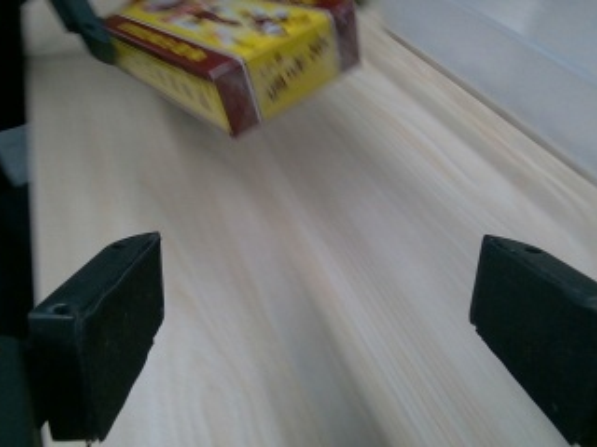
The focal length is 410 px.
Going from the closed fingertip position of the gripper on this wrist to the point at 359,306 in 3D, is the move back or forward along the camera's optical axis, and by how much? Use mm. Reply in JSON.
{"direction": "forward", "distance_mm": 67}

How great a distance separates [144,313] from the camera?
8.1cm

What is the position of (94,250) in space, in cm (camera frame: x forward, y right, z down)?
(21.8, -11.3, 1.5)

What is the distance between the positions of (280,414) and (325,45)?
0.14 metres

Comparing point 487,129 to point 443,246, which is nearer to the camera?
point 443,246

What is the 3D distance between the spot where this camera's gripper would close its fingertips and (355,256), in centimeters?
8.6

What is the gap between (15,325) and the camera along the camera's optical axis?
0.26m

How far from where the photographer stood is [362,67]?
282 millimetres

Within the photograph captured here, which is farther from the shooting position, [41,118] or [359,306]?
[41,118]

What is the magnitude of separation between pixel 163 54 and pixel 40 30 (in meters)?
0.34

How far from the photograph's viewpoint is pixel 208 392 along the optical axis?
166 mm

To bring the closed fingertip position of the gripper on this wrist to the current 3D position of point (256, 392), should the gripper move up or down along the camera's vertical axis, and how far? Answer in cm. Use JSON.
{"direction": "down", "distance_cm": 6.2}

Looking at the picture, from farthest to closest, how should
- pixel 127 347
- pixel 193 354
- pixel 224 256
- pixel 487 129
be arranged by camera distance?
pixel 487 129, pixel 224 256, pixel 193 354, pixel 127 347

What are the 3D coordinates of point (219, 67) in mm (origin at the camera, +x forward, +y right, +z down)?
(129, -26, -50)

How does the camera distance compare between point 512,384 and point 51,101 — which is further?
point 51,101

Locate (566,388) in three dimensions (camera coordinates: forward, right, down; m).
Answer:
(0.071, 0.046, 0.028)

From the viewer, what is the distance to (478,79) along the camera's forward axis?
0.814 ft

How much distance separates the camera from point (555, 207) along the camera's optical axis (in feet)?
0.64

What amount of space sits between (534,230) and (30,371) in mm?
200

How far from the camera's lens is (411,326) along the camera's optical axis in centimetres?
17.1

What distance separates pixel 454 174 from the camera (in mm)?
216

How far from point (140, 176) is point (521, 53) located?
0.22m

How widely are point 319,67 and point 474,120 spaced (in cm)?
13.0

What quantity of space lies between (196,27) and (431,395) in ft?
0.56

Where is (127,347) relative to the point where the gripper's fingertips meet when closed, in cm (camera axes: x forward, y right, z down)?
(-4.0, -3.5, 1.6)

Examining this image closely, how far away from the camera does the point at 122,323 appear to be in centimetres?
7.1

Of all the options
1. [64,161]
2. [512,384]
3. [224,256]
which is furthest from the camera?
[64,161]
